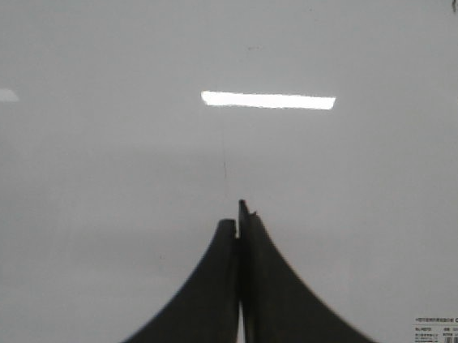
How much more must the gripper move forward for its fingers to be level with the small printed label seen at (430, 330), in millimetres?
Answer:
~153 mm
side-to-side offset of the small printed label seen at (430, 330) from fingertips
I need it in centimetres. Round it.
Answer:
15 cm right
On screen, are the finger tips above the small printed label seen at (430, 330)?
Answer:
yes
